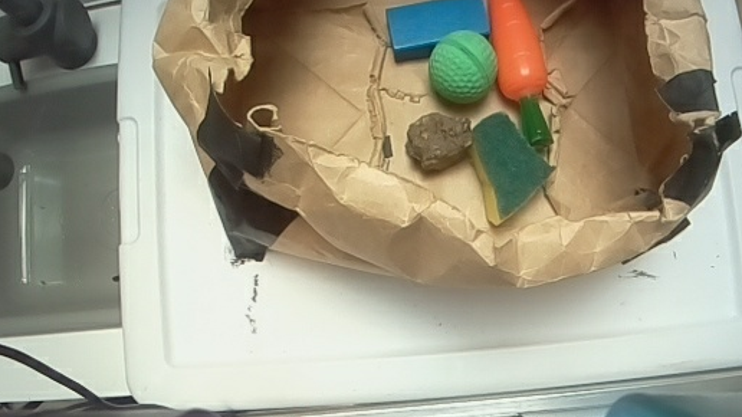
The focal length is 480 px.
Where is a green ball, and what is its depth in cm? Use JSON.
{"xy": [462, 63], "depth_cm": 26.9}
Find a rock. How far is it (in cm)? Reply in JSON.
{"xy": [439, 138], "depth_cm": 27.2}
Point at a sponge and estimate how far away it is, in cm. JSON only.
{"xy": [512, 171], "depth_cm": 26.5}
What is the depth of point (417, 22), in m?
0.289
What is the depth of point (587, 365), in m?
0.269
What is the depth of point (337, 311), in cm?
27.6
